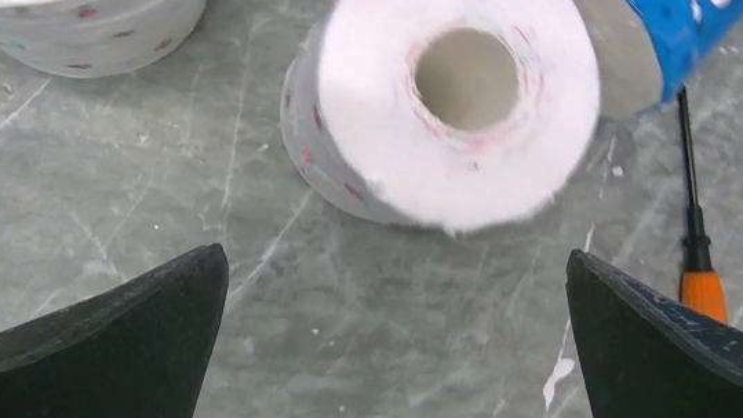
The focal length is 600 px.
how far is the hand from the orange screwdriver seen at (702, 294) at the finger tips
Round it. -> 29 cm
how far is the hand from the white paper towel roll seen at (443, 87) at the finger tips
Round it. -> 9 cm
